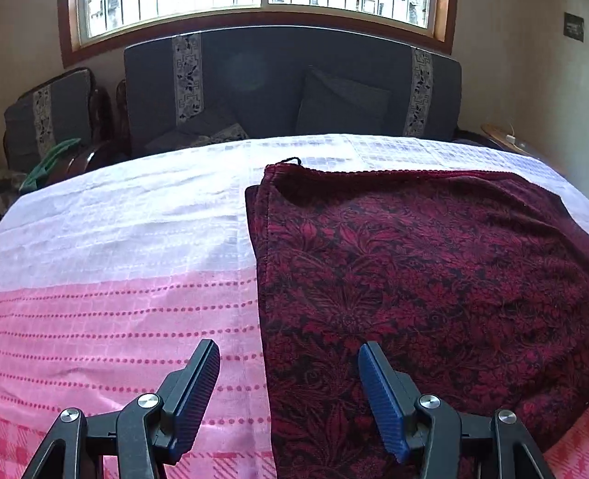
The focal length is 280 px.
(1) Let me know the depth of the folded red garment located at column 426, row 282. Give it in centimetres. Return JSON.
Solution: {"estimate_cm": 16.2}
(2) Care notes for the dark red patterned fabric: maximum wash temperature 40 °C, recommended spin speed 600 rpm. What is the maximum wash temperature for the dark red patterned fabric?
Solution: 40 °C
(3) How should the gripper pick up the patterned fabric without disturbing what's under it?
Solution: Pinch only the patterned fabric near an edge and lift it slowly, so the cloth beneath isn't caught.
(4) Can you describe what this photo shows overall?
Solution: A dark red and black patterned piece of fabric is spread over a table covered with a white and pink cloth, with black gripper fingers in the foreground. Behind the table are a dark sofa with cushions and a matching armchair, below a window with bars.
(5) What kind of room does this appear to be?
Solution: It looks like a living room, with a sofa and an armchair near a window.
